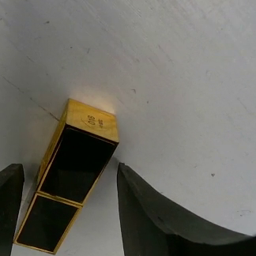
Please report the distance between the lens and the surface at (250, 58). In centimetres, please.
13.2 cm
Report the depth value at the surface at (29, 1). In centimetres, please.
11.0 cm
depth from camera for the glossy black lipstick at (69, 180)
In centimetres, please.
12.7 cm
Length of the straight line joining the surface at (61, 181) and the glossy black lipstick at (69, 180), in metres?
0.004 m
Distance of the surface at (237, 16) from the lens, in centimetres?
12.3 cm
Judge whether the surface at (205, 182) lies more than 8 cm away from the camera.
yep
